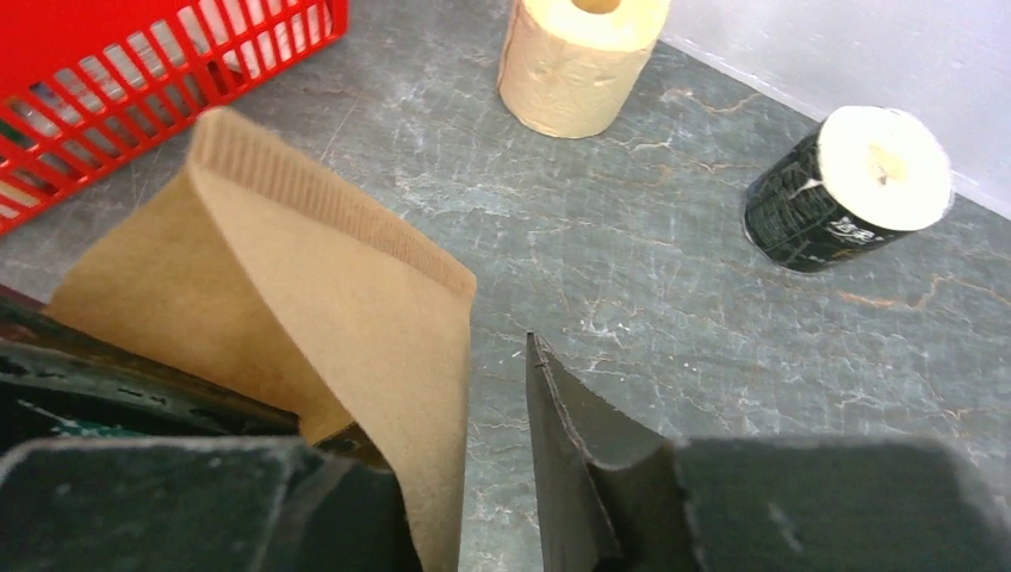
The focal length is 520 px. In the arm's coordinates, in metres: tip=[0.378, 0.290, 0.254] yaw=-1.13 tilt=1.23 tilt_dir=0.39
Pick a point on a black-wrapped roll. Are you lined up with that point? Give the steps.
Black-wrapped roll: pixel (854, 191)
Going straight down, the gripper lands at: (454, 422)
Gap right in the picture ≈ 0.267 m
Gap up in the picture ≈ 0.146 m
Picture right, in the arm's axes = (cos(yaw), sin(yaw)) = (cos(-1.13), sin(-1.13)) = (0.427, -0.904)
Picture up, in the arm's axes = (-sin(yaw), cos(yaw)) = (0.904, 0.427)
Move = gap right * picture right + gap up * picture up = 0.267 * (0.427, -0.904) + 0.146 * (0.904, 0.427) = (0.246, -0.179) m
Goal = tip + move = (0.378, 0.290) + (0.246, -0.179) = (0.624, 0.111) m
Distance to move = sqrt(0.246^2 + (-0.179)^2) = 0.304 m
Lined up (within 0.02 m)? 0.304 >= 0.02, so no
